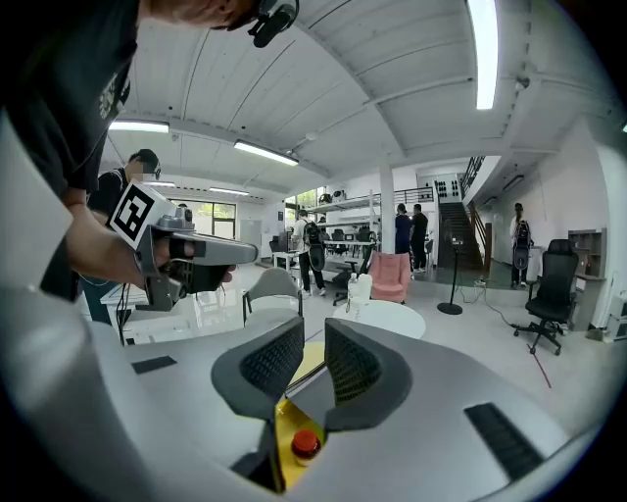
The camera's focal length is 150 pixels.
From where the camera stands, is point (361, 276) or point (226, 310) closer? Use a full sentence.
Checking point (361, 276) against point (226, 310), the one with less depth is point (361, 276).
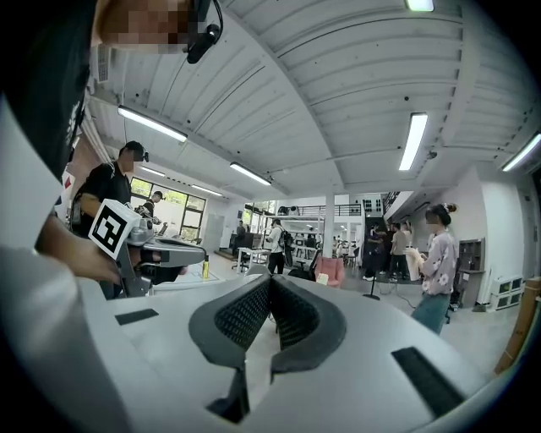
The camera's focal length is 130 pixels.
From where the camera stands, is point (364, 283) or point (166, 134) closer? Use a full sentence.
Checking point (364, 283) against point (166, 134), the one with less depth is point (166, 134).
